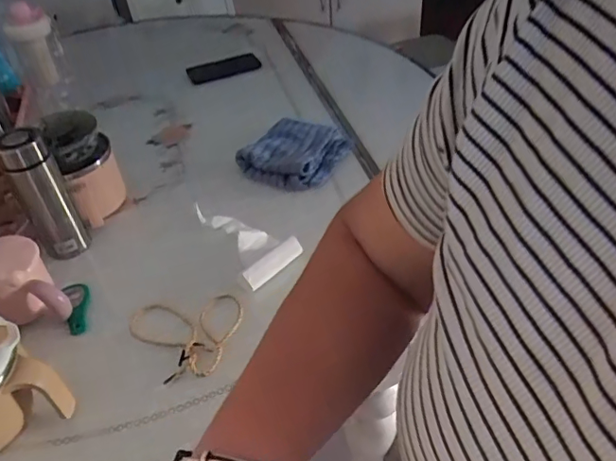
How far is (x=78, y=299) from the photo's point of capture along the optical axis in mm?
797

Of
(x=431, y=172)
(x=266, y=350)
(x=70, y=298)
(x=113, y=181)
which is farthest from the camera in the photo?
(x=113, y=181)

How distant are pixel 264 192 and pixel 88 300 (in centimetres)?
35.9

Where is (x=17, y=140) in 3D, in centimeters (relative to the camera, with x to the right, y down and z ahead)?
(-46.2, -14.4, 85.1)

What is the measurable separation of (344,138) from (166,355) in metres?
0.63

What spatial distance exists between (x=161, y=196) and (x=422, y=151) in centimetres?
82.9

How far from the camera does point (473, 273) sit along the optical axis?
0.758ft

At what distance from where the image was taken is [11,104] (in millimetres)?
2189

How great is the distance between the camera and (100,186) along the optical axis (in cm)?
99.6

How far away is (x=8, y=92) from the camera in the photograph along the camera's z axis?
2167mm

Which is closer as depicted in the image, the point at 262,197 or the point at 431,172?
the point at 431,172

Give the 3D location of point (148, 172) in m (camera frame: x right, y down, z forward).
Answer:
(-0.351, -0.128, 1.176)

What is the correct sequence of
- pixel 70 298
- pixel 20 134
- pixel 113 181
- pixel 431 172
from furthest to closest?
pixel 113 181 → pixel 20 134 → pixel 70 298 → pixel 431 172

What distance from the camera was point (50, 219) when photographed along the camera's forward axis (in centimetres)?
88.2

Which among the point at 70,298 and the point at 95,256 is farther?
the point at 95,256

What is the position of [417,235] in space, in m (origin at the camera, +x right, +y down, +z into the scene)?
(0.064, 0.003, 0.314)

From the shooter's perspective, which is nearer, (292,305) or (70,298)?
(292,305)

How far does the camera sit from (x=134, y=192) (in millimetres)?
1057

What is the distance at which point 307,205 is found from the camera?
94.2 cm

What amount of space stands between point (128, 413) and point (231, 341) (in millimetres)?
147

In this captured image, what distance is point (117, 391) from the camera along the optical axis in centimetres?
64.7

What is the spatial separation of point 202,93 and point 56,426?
61.76 inches

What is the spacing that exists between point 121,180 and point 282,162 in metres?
0.32
